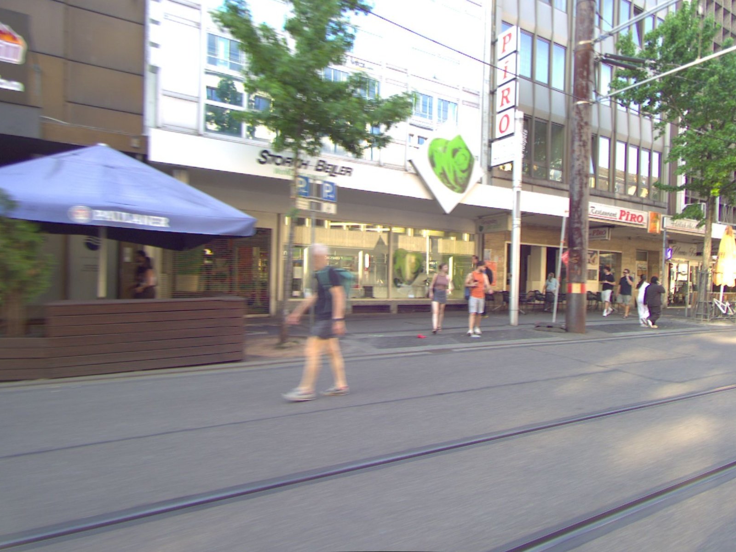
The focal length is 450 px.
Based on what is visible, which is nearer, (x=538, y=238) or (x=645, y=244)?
(x=538, y=238)

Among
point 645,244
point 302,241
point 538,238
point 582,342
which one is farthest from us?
point 645,244

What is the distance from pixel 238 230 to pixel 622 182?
19356 mm

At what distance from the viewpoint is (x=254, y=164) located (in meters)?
9.93

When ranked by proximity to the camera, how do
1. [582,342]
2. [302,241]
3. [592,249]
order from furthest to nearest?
[592,249] > [302,241] > [582,342]

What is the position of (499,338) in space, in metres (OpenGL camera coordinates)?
(2.92, -1.33, -9.91)

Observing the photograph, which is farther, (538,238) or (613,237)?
(613,237)

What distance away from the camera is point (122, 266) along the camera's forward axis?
11218 millimetres

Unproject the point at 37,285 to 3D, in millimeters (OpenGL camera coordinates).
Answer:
(-4190, -123, -5977)

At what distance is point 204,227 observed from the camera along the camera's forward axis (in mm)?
7257

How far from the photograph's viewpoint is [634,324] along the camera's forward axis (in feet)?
43.1

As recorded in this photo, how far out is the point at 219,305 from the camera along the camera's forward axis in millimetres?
7189

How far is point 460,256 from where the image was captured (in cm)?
1694

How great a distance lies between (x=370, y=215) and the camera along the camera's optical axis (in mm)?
14429

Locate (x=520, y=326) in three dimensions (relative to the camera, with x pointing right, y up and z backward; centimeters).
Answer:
(409, -129, -1187)

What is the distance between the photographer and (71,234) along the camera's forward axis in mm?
11063

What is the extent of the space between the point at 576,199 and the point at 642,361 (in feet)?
16.9

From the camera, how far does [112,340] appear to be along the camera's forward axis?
21.2ft

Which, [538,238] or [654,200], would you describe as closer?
[538,238]

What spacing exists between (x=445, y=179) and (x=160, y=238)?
717 cm

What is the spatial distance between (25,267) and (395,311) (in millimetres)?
10019

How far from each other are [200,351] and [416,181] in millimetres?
7115

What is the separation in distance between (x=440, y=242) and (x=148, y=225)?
38.4ft
